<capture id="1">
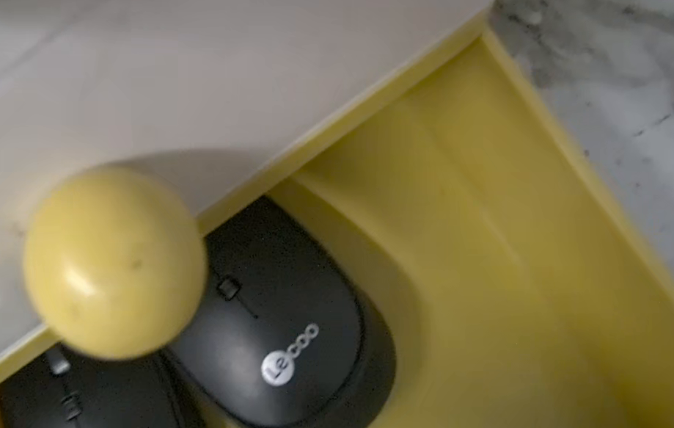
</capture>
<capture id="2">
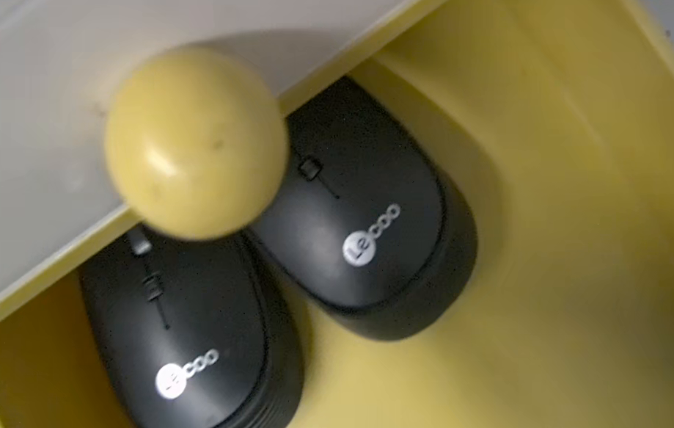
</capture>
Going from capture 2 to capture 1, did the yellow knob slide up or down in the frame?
Down
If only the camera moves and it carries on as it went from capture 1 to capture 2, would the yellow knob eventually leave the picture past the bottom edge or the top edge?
The top edge
